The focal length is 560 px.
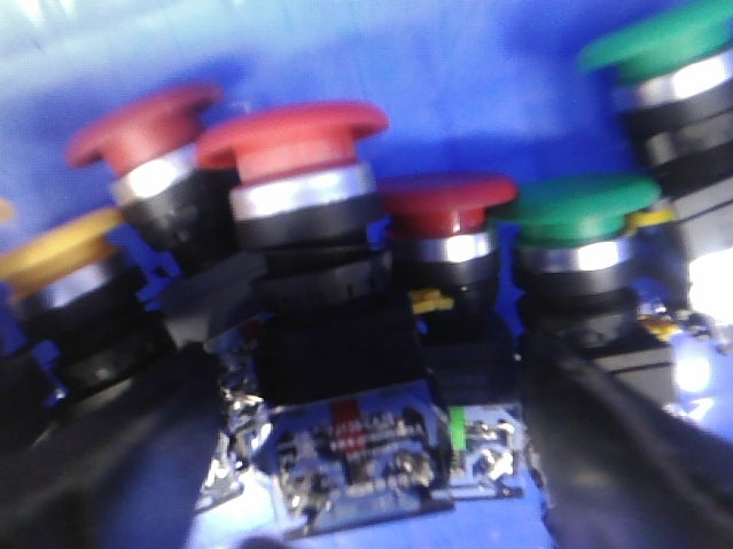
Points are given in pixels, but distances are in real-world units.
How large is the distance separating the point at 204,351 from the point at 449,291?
55 millimetres

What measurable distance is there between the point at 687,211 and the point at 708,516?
83 millimetres

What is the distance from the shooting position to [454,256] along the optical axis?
4.98 inches

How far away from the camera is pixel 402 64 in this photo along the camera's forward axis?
14.6 centimetres

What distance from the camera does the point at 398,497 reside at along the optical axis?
0.105 meters

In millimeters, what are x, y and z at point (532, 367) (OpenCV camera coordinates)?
(31, 17, 105)

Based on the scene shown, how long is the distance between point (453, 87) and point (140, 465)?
0.114 metres

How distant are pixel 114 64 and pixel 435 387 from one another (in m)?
0.114

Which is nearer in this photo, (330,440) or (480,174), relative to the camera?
(330,440)

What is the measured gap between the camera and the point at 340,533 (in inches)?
4.22

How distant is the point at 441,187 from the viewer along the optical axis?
12.2 cm

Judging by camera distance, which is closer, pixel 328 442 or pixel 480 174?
pixel 328 442

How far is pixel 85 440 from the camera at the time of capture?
0.079 meters

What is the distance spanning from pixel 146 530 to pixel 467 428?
7.5cm

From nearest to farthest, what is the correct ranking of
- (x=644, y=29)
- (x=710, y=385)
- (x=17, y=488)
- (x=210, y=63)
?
(x=17, y=488), (x=644, y=29), (x=210, y=63), (x=710, y=385)

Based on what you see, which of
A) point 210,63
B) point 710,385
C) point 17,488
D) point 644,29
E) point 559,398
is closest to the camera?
point 17,488

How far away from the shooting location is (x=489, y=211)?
5.15 inches

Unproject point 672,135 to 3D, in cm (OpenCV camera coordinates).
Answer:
(6.9, -3.1, 12.6)

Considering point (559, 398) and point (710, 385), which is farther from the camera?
point (710, 385)

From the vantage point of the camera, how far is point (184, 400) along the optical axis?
98 millimetres

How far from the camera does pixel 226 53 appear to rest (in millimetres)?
144

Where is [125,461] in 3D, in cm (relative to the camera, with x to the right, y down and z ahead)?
(-3.4, 2.6, 8.1)

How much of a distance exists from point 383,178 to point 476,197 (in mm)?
34
